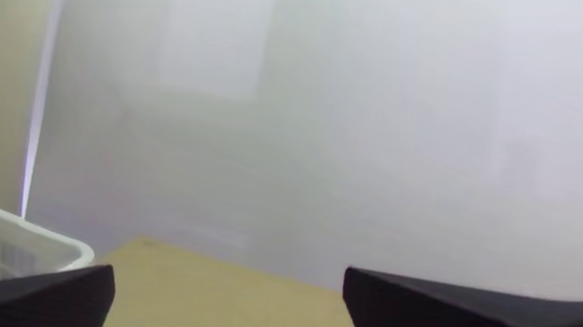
I'd like the distance from the camera to the spot at <335, 239>. No need to be exact.
Answer: 68 centimeters
Would you say the spot at <379, 109> sits under 30 centimeters away from the camera? True or false?
Answer: false
Could you estimate how far the spot at <139, 294> is from the camera? No need to be exact.
Answer: 34 centimeters
What's the depth of the spot at <486, 262> in this frame? No need to be exact.
Answer: 66 centimeters
what is distance of the spot at <315, 101> to the camera
No need to be exact.
Answer: 66 centimeters
Measure the straight-line distance from the spot at <486, 262> to the spot at <454, 6>. No need to be exact.
Answer: 46 centimeters
Could you estimate how far the spot at <454, 6> is from the camera? No need to be exact.
Answer: 62 centimeters
What is the direct line distance between the spot at <439, 242> and the spot at <139, 294>? No need to be exact.
Answer: 53 centimeters
